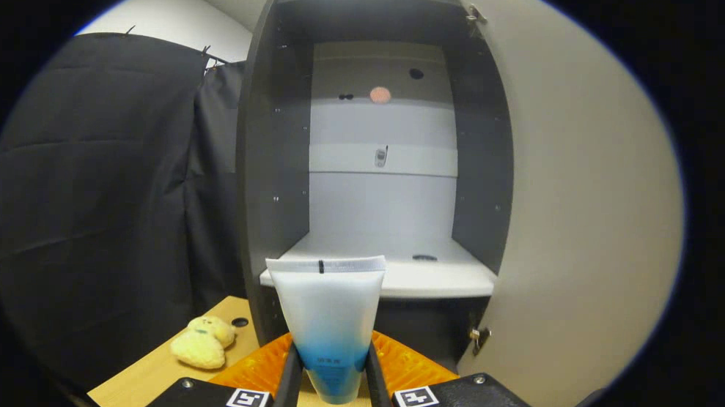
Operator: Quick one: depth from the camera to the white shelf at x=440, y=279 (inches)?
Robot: 11.6 inches
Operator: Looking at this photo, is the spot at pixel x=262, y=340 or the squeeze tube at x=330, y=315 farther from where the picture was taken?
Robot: the spot at pixel x=262, y=340
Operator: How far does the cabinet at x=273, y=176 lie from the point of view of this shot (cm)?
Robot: 34.1 centimetres
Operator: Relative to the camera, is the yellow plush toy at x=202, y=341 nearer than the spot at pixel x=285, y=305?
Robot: no
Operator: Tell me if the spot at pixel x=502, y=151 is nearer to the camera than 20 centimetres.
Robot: no
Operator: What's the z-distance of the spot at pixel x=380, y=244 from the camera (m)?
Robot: 0.469 metres
